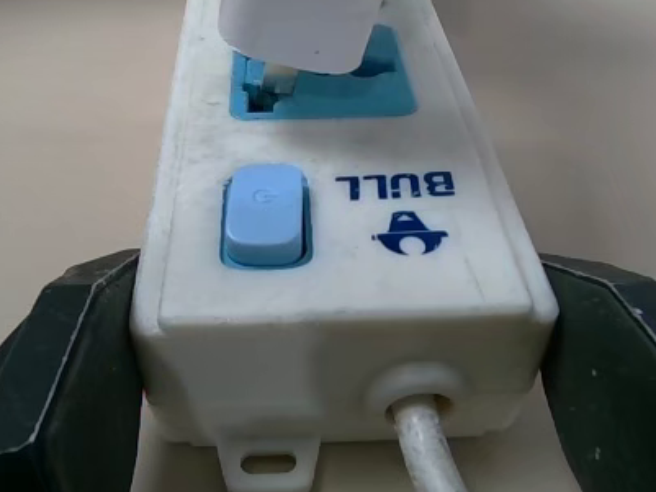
Question: Depth estimate for the spot at 344,306, please. Measure in cm. Tell me briefly.
Answer: Approximately 8.0 cm.

Question: Is a power strip visible? (Y/N)
Answer: Y

Question: Find out if the spot at 409,149 is farther than 22 cm from the camera
(Y/N)
Answer: N

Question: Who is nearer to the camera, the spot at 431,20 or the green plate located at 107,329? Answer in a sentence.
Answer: I don't see a green plate.

